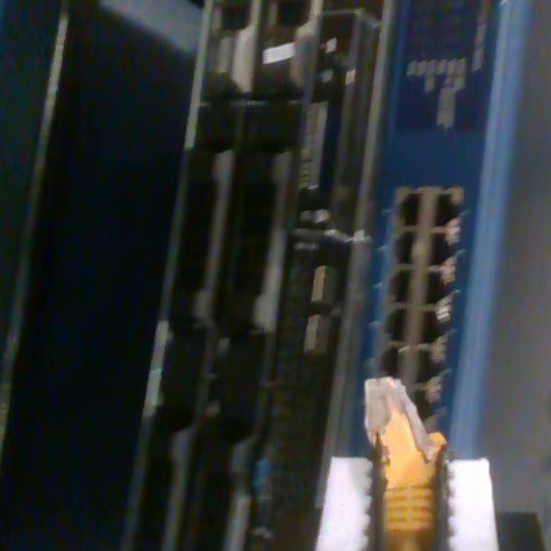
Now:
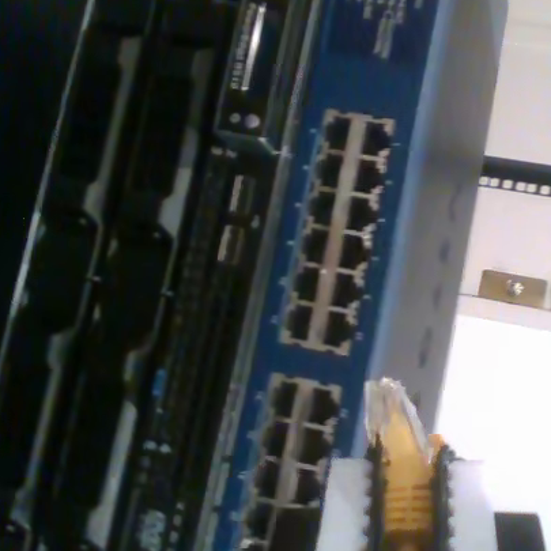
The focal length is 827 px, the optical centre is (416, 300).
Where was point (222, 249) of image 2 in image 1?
[310, 339]
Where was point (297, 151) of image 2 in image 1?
[373, 234]
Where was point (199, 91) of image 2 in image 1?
[277, 192]
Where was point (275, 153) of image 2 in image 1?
[348, 240]
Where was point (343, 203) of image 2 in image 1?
[419, 279]
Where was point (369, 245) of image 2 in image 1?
[447, 318]
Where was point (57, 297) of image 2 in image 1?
[180, 395]
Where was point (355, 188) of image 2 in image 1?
[430, 262]
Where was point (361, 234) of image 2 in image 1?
[437, 308]
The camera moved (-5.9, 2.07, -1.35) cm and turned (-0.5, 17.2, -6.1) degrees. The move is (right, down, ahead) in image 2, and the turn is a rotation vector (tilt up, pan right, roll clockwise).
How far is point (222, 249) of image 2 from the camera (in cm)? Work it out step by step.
Match in image 1: (310, 339)
Lens distortion: small
With the camera's turn undone = (310, 339) rotated by (0.5, -17.2, 6.1) degrees = (36, 308)
Parallax in x = 36 − 222 = -186 px
Pixels from centre = 36 − 416 = -380 px
Depth = (focal length × move right − pixels from centre × move ahead) ÷ parallax = (827 × (-5.9) − (-380) × (-1.35)) ÷ (-186) = (-4879.3 − 513) ÷ (-186) = -5392.3 ÷ (-186) = 29.0 cm
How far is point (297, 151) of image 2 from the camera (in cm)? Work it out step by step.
Match in image 1: (373, 234)
Lens distortion: small
With the camera's turn undone = (373, 234) rotated by (0.5, -17.2, 6.1) degrees = (121, 204)
Parallax in x = 121 − 297 = -176 px
Pixels from centre = 121 − 416 = -295 px
Depth = (focal length × move right − pixels from centre × move ahead) ÷ parallax = (827 × (-5.9) − (-295) × (-1.35)) ÷ (-176) = (-4879.3 − 398.25) ÷ (-176) = -5277.55 ÷ (-176) = 30.0 cm
